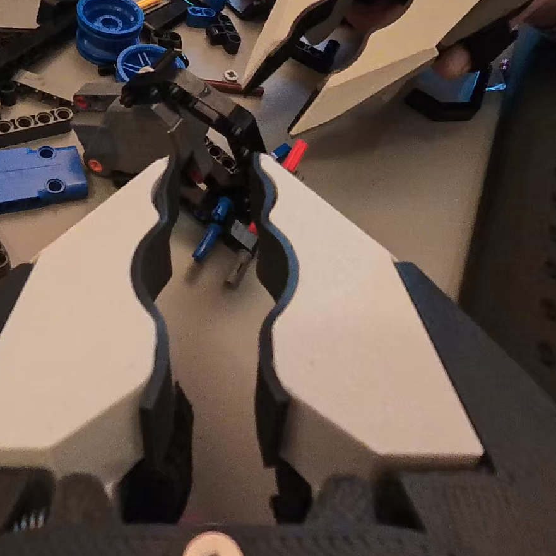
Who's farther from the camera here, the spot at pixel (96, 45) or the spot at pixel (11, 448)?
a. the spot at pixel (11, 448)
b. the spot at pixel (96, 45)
b
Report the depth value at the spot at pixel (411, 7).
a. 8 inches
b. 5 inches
a
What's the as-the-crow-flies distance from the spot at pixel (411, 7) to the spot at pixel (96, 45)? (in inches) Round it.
5 inches
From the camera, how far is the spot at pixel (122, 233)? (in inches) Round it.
4 inches
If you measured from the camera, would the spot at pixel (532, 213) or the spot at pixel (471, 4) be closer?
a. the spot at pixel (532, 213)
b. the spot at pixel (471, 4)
b
